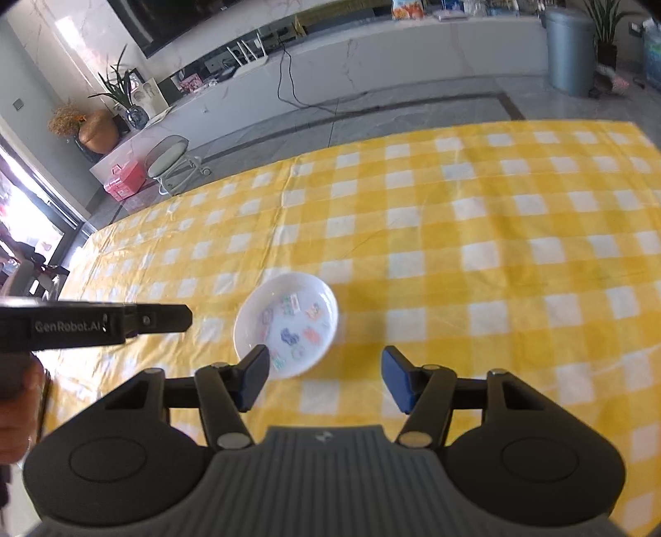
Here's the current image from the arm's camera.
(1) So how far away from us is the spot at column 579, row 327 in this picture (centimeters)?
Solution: 17.1 centimeters
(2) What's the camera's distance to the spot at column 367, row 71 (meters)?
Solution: 1.222 meters
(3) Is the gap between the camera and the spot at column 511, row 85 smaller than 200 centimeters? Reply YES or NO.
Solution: YES
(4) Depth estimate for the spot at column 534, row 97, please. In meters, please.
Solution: 0.922 meters
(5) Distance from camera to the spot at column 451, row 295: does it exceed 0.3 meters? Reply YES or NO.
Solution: NO
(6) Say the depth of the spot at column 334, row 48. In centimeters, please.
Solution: 113.8 centimeters
